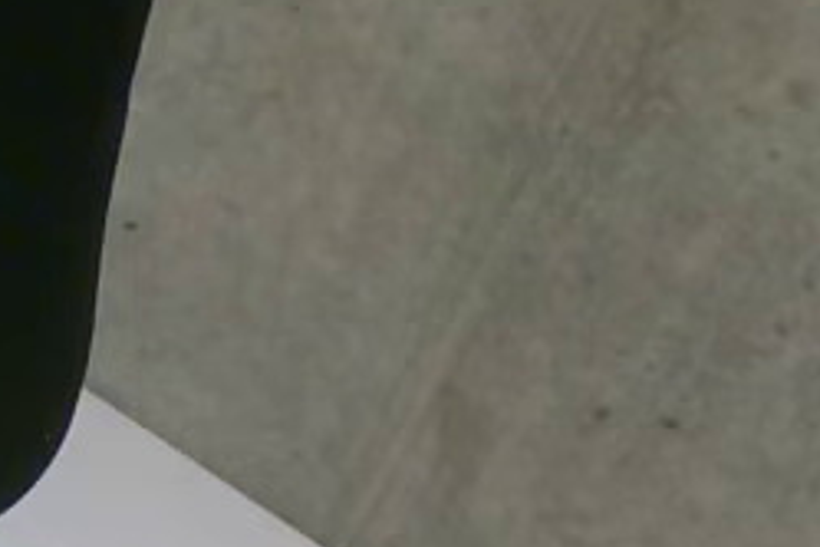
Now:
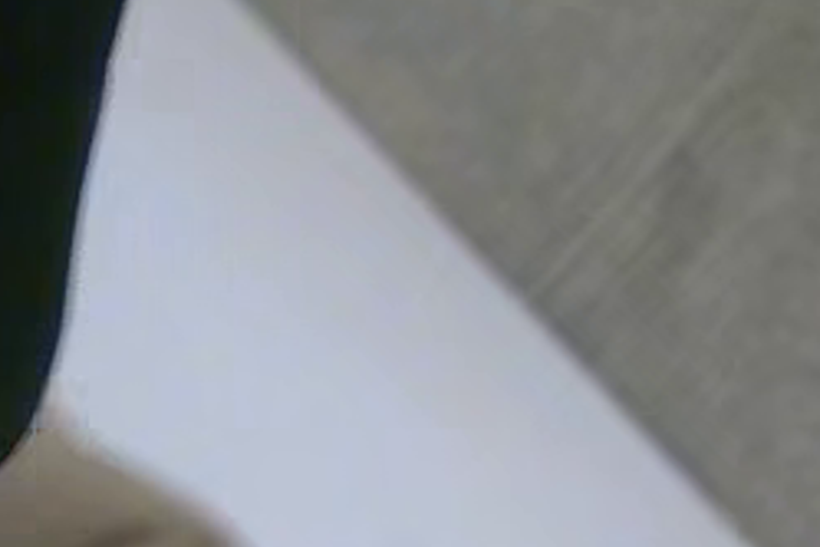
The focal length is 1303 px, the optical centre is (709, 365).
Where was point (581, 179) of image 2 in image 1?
[362, 430]
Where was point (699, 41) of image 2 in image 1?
[438, 285]
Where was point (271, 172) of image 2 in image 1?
[70, 498]
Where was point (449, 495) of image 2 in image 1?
out of view
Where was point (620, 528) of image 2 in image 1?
out of view
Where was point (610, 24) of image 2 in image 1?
[357, 288]
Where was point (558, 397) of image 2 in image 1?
out of view
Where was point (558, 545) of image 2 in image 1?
out of view
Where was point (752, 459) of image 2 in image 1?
out of view
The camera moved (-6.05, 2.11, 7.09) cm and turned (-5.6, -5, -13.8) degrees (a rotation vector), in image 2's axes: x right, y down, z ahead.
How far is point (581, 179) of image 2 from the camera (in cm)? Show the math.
Same point in image 1: (362, 430)
Lens distortion: small
Without the rotation = (362, 430) rotated by (5.6, 5, 13.8) degrees = (489, 234)
Disparity in x = 489 - 581 = -92 px
Pixels from centre = 489 - 709 = -220 px
Depth = (focal length × move right - pixels from centre × move ahead) / disparity = (1303 × (-6.05) - (-220) × 7.09) / (-92) = (-7883.15 - (-1559.8)) / (-92) = -6323.35 / (-92) = 68.7 cm
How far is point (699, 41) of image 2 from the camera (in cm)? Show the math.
Same point in image 1: (438, 285)
Lens distortion: small
Without the rotation = (438, 285) rotated by (5.6, 5, 13.8) degrees = (593, 110)
Disparity in x = 593 - 699 = -106 px
Pixels from centre = 593 - 709 = -116 px
Depth = (focal length × move right - pixels from centre × move ahead) / disparity = (1303 × (-6.05) - (-116) × 7.09) / (-106) = (-7883.15 - (-822.44)) / (-106) = -7060.71 / (-106) = 66.6 cm
